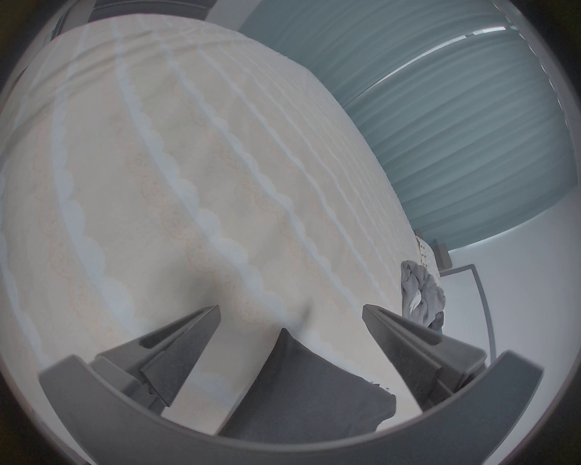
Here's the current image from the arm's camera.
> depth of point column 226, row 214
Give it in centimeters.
11.9 centimeters
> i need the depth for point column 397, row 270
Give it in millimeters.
389 millimeters
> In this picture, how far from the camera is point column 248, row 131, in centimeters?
16.5 centimeters
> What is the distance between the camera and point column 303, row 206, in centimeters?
18.7 centimeters
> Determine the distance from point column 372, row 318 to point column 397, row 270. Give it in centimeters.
41.0 centimeters
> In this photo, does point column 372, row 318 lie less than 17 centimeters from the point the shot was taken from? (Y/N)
Y
